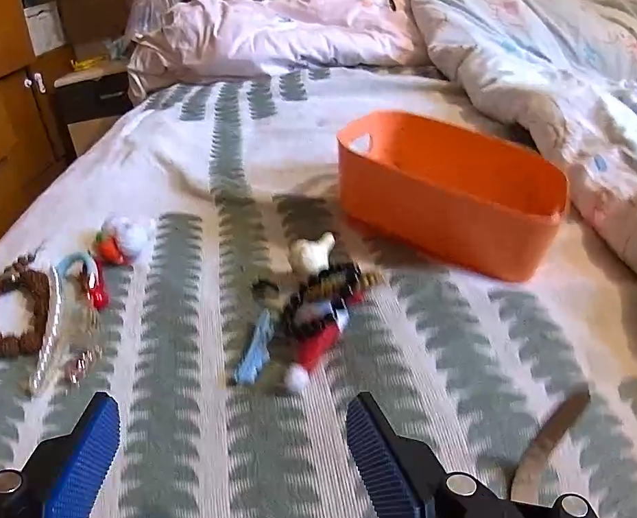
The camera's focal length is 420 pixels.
<question>Checking: how far is the orange bin near column 443, row 195 from my camera right now (centimetres)?</question>
<answer>In camera coordinates, the orange bin near column 443, row 195 has a depth of 29.5 centimeters.</answer>
<question>How far apart, point to point, are the spot at pixel column 356, row 329 and the spot at pixel column 331, row 433 (centimetres)?</question>
<answer>The distance separating the spot at pixel column 356, row 329 and the spot at pixel column 331, row 433 is roughly 7.7 centimeters.</answer>
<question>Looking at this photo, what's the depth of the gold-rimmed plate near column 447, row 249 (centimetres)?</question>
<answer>I'd need a view that shows the gold-rimmed plate, and this one doesn't.</answer>
<question>how far away is the spot at pixel column 499, row 309 from the camera in this shot
I need it in centimetres.</question>
<answer>The spot at pixel column 499, row 309 has a depth from the camera of 27.6 centimeters.</answer>
